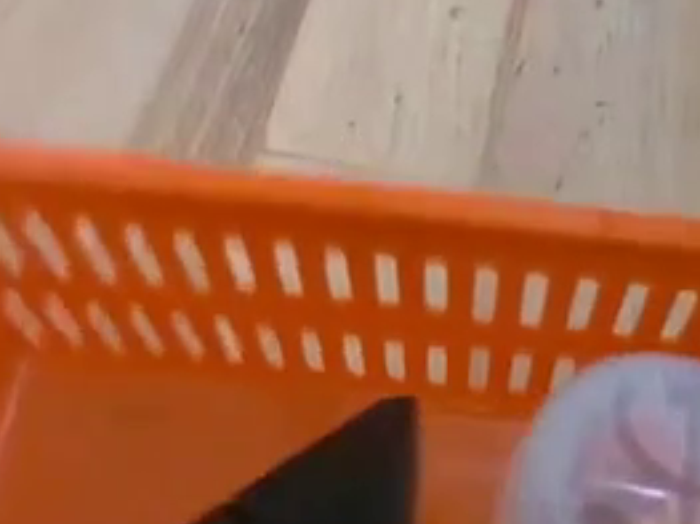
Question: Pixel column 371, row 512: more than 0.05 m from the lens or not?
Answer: yes

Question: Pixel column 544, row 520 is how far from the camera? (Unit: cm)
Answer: 9.0 cm

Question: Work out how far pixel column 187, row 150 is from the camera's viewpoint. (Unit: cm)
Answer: 18.4 cm

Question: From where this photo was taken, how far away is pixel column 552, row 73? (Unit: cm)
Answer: 18.2 cm

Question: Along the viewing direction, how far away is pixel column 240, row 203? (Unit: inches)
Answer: 4.7 in

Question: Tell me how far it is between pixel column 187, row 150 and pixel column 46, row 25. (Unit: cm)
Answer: 4.6 cm

